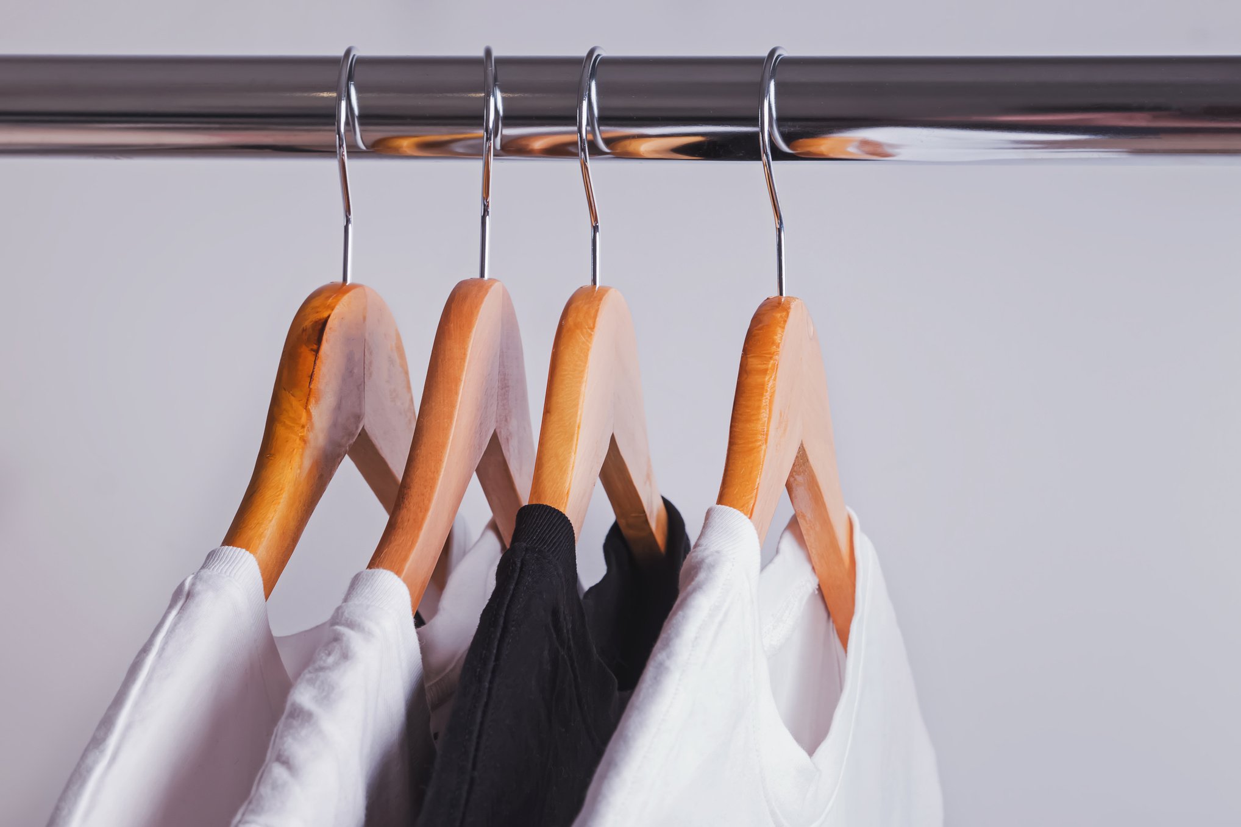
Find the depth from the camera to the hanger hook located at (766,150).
~13.1 in

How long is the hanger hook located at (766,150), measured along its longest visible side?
~2.6 in

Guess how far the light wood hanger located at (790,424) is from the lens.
~13.5 in

